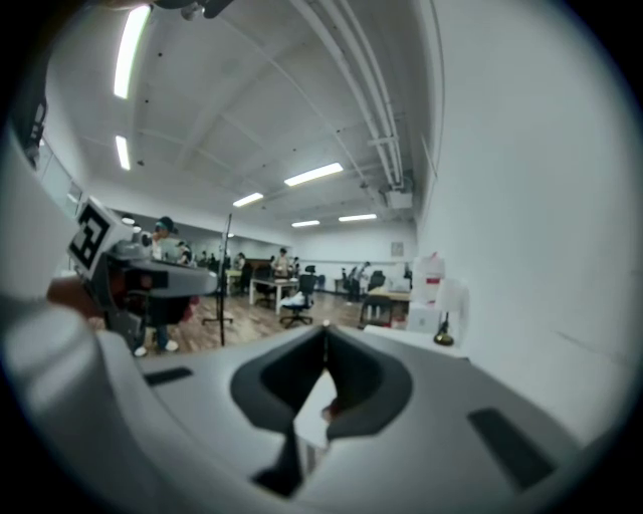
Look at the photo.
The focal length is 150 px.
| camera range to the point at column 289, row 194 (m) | 4.47 |
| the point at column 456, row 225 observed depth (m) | 0.83 |
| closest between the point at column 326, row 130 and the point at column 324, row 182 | point at column 326, row 130 |
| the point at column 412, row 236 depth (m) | 5.10 |
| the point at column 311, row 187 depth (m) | 4.05 |
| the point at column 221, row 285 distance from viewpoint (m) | 1.43 |
